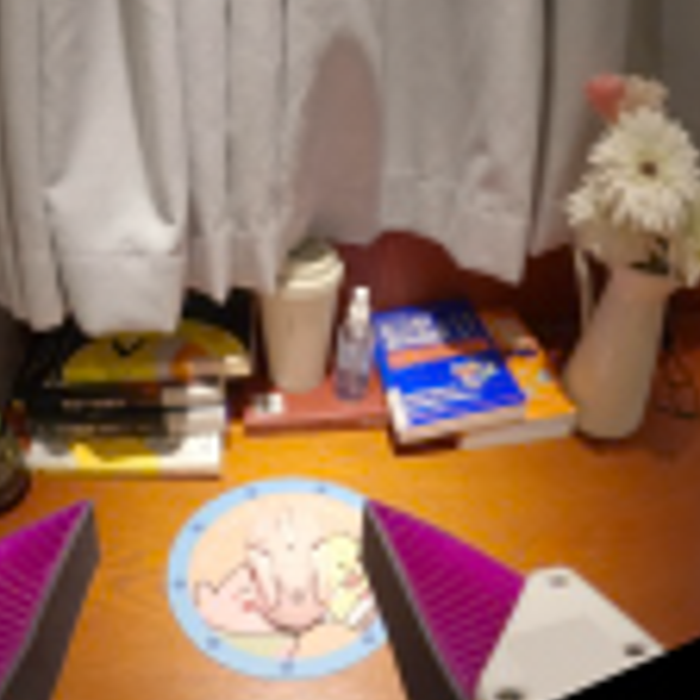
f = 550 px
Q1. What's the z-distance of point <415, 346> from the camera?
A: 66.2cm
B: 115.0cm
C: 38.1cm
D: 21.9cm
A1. A

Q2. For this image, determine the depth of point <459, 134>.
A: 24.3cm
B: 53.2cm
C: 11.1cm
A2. B

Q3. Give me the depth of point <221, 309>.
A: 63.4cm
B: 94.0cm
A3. A

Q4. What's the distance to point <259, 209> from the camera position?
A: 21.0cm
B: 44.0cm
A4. B

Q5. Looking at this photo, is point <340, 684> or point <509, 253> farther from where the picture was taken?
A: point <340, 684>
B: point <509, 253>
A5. B

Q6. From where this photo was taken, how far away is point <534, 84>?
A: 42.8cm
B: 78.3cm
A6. A

